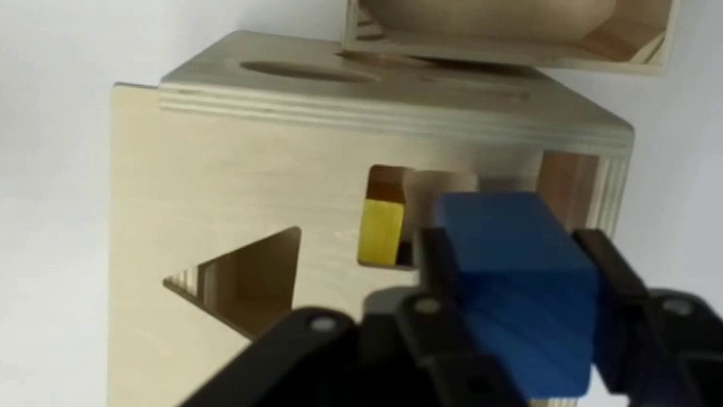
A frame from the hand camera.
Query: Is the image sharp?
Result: No, somewhat blurry
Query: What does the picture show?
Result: A black gripper holds a blue block over a wooden shape-sorter box with cut-out holes, on a white surface.
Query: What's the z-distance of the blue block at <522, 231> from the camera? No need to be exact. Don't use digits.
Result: one hundred sixty millimetres
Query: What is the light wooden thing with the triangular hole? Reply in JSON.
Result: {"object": "shape-sorter box"}
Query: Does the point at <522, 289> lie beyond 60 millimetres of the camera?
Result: yes
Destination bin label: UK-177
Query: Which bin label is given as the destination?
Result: The destination bin label is UK-177.
